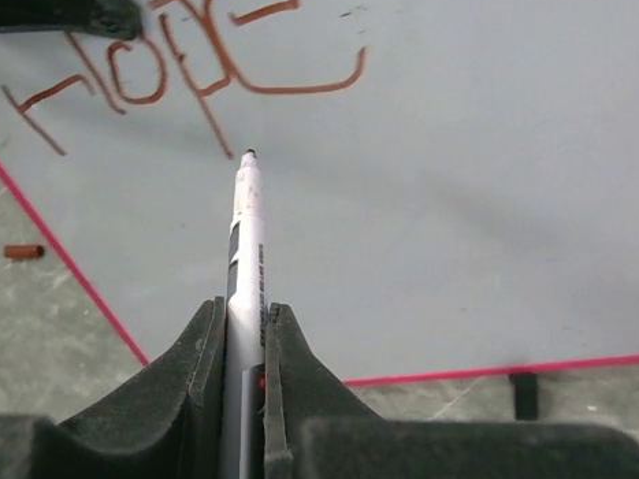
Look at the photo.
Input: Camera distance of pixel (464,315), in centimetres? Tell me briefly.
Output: 33.0 cm, roughly.
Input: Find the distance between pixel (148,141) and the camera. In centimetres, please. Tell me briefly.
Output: Approximately 27.7 cm.
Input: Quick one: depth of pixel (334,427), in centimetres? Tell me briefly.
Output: Maybe 3.9 cm.
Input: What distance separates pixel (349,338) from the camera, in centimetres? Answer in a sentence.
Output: I'd estimate 35.2 cm.
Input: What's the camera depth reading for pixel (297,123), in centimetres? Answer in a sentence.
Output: Its depth is about 26.4 cm.
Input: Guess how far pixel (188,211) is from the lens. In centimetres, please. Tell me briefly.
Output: Maybe 30.3 cm.
